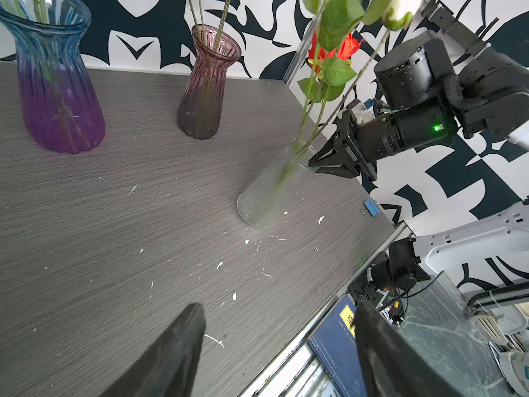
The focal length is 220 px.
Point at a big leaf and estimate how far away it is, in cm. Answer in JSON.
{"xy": [338, 72], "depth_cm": 32.1}
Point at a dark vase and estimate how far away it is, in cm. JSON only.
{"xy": [201, 102], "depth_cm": 49.4}
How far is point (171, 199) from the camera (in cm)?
44.9
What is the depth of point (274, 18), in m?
0.758
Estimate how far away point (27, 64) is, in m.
0.300
